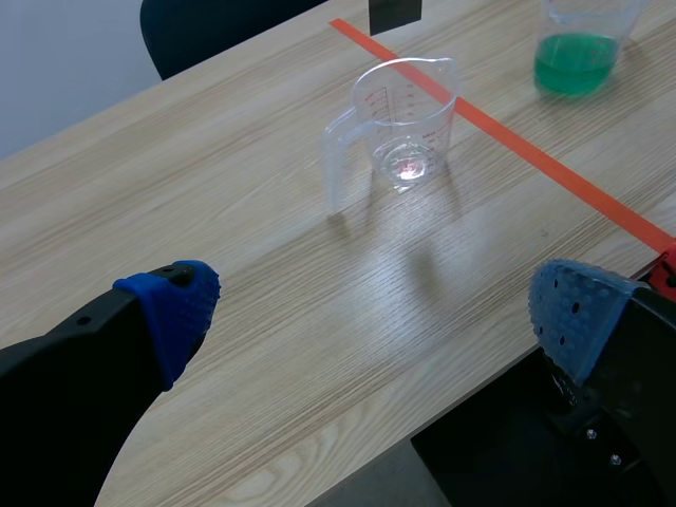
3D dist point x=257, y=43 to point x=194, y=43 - 12.2 cm.
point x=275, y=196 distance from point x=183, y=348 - 34.1 cm.
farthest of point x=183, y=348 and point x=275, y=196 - Point x=275, y=196.
